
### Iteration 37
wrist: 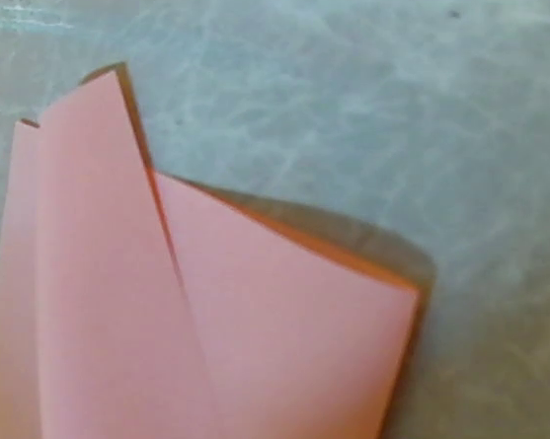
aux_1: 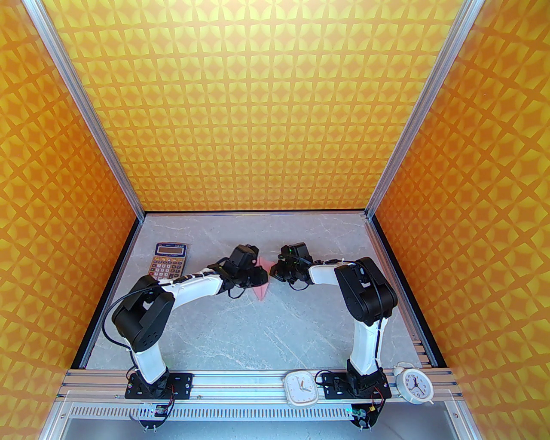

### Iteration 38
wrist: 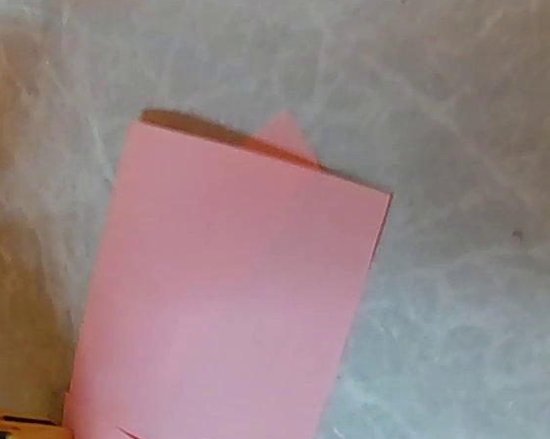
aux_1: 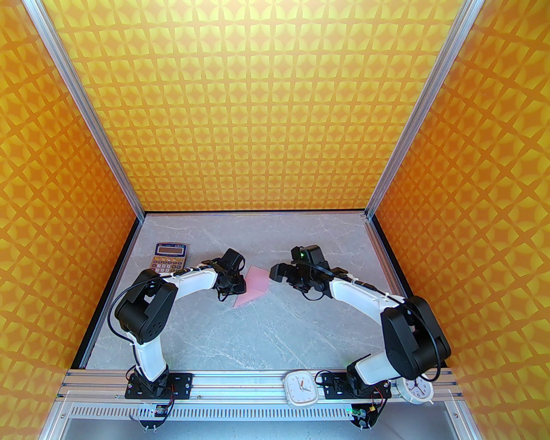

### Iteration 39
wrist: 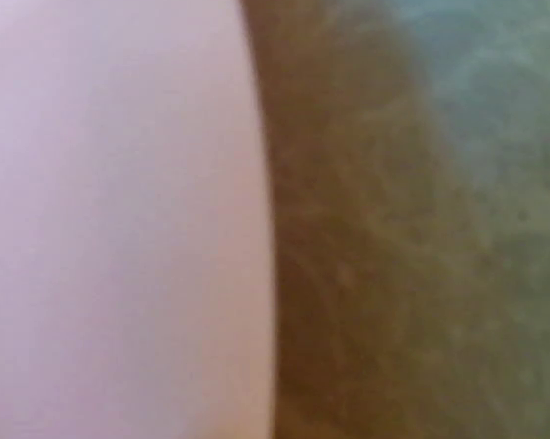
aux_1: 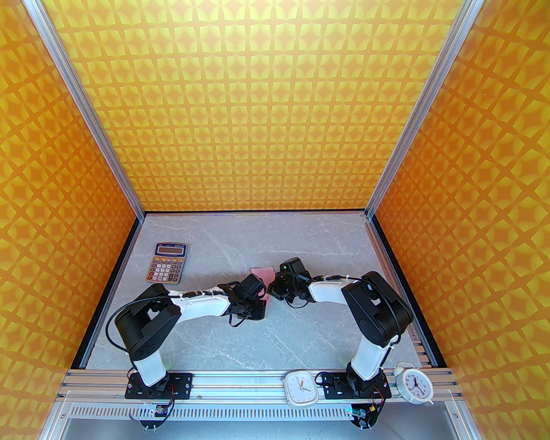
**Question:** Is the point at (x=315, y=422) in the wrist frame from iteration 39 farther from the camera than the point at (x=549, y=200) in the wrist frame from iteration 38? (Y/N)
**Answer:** N.

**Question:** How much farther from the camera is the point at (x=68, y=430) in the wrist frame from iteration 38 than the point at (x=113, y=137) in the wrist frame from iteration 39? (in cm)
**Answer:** 14.3

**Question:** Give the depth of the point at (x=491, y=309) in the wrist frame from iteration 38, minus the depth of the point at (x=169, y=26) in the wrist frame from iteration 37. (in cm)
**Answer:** 4.9

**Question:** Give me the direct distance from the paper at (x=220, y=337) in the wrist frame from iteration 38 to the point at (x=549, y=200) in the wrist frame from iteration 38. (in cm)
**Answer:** 10.3

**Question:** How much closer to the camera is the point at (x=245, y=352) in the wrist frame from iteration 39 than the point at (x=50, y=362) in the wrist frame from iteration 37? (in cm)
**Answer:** 4.2

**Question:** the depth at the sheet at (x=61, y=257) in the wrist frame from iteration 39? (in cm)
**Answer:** 9.6

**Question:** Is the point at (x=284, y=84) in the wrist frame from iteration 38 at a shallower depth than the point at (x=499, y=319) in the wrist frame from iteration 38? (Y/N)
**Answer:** N.

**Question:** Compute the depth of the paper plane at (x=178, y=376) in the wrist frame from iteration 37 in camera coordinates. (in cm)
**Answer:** 9.4

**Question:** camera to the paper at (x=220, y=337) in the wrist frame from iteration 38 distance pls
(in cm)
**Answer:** 19.4

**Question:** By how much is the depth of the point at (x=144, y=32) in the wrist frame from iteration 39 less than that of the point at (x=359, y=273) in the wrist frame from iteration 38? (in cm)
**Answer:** 9.1

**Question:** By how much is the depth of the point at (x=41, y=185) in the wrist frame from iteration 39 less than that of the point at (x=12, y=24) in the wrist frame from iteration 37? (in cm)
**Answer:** 3.8

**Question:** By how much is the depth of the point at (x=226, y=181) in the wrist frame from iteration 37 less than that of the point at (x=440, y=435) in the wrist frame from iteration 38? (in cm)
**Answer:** 6.2

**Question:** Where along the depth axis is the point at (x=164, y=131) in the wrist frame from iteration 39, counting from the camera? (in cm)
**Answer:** 7.9

